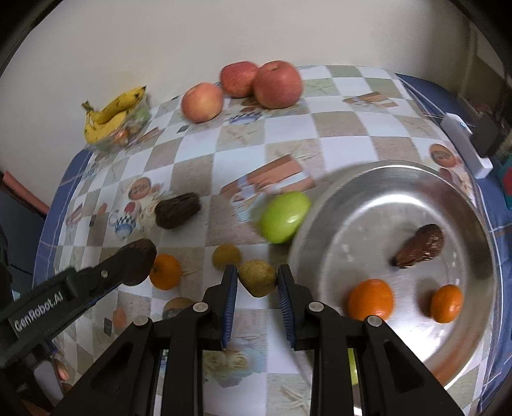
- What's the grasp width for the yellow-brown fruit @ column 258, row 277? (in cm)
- 2.3 centimeters
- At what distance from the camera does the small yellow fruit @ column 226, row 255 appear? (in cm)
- 16.9 centimeters
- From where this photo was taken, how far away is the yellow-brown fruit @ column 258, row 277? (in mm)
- 118 millimeters
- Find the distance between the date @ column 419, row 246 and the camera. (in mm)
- 121 millimeters
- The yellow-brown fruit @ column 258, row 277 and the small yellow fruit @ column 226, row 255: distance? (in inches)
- 2.3 inches
